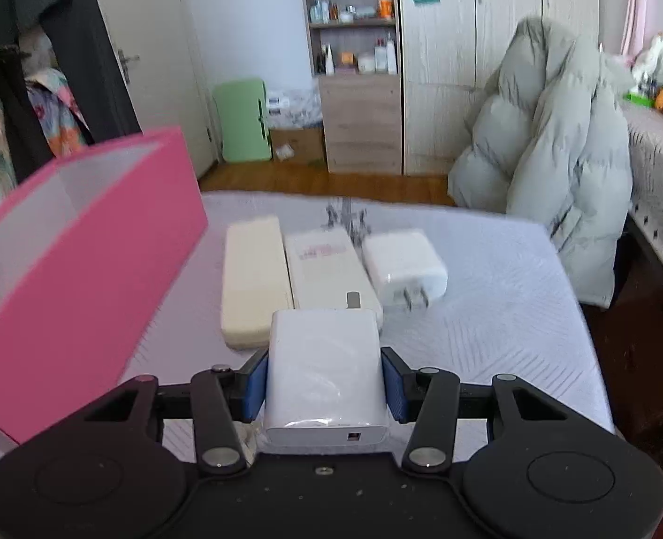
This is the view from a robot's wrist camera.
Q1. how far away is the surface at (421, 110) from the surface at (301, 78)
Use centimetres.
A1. approx 79.1 cm

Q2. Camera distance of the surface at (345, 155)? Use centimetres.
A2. Around 199.5 cm.

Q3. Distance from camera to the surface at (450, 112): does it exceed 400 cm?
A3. no

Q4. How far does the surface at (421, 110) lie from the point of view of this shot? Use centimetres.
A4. The depth is 171.5 cm.

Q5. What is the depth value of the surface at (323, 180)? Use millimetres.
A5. Roughly 2009 mm.

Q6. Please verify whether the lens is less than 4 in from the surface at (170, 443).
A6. no

